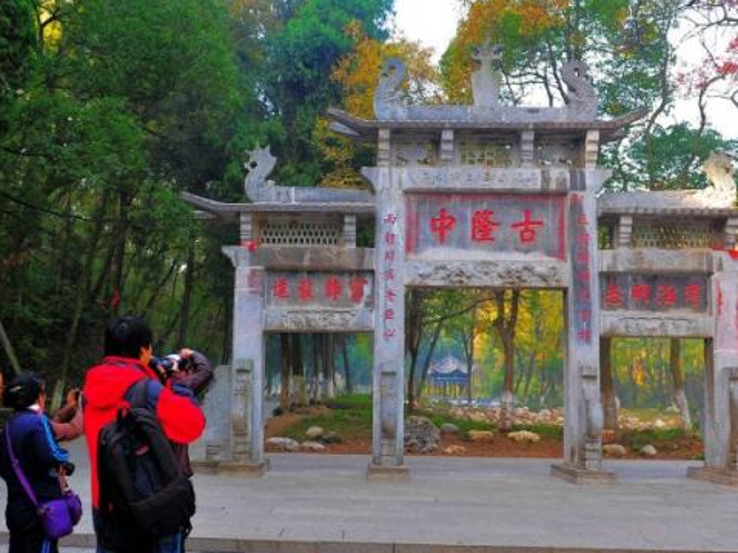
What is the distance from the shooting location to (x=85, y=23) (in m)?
14.8

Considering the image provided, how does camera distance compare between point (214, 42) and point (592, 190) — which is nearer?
point (592, 190)

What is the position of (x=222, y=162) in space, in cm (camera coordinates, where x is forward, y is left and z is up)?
(1968, 375, 290)

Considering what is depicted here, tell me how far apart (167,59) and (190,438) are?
14416 mm

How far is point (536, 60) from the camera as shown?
18020 millimetres

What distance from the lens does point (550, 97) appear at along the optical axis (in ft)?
58.8

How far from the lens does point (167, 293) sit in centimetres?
3000

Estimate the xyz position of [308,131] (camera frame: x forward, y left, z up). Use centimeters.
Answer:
(2052, 161, 380)

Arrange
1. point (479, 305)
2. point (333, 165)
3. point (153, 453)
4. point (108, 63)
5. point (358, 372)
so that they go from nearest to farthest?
1. point (153, 453)
2. point (108, 63)
3. point (333, 165)
4. point (479, 305)
5. point (358, 372)

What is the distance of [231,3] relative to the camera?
24.0 m

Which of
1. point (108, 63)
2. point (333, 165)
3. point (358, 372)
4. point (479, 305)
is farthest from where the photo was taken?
point (358, 372)

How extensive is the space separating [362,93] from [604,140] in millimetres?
8591

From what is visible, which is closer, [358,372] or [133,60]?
[133,60]

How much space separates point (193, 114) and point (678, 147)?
11337 millimetres

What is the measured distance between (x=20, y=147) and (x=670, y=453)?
13.4 m

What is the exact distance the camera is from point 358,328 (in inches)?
414

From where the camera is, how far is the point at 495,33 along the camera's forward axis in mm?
17400

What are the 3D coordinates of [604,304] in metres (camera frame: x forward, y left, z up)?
(10.70, -3.19, -0.39)

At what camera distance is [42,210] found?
46.4 ft

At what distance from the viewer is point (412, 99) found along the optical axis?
18.4 meters

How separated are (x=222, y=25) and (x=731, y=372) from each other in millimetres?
14023

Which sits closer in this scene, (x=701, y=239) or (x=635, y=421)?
(x=701, y=239)

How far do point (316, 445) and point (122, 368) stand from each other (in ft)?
41.0
